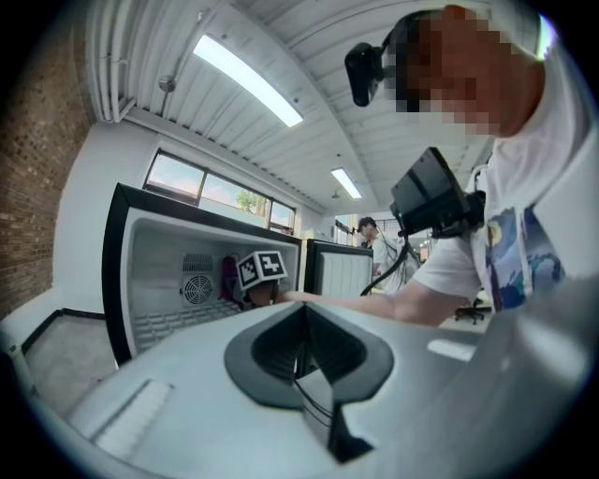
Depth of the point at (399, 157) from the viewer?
around 181 cm
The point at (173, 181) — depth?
around 167 cm
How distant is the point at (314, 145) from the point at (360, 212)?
around 238 cm
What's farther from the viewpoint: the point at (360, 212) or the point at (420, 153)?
the point at (360, 212)
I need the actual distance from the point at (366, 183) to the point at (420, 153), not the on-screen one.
around 119 cm
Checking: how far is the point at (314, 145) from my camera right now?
around 188 cm
